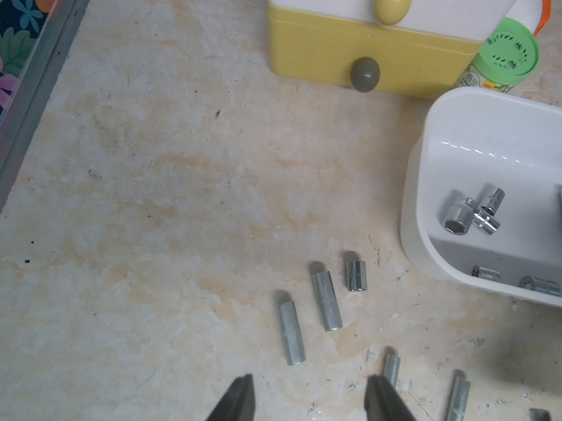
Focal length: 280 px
Getting the TCP in line with the green-lidded jar at pixel [505, 61] takes 18.7 cm to the right and 10.3 cm up.
The remaining forward travel before the fingers are even with the thin socket at pixel [323, 285] is 13.9 cm.
The approach-axis offset between the TCP and the green-lidded jar at pixel [505, 61] is 25.6 cm.
